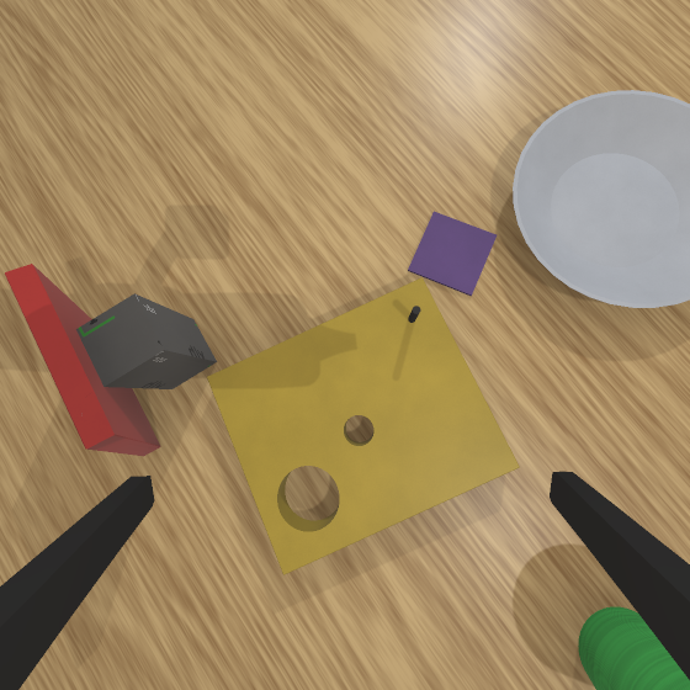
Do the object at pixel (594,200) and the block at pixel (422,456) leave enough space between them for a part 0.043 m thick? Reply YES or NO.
YES

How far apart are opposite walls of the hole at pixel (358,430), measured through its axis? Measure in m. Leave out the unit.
0.021

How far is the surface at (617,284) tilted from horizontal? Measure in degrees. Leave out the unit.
33

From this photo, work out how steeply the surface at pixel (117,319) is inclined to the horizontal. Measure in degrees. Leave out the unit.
0

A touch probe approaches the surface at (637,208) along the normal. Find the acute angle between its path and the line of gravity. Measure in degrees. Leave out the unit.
0

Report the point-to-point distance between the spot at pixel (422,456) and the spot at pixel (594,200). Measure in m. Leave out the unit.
0.234

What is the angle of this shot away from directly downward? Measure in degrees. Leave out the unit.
9

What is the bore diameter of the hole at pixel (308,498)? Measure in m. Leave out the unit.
0.043

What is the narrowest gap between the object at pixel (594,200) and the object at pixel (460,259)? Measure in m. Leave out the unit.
0.021

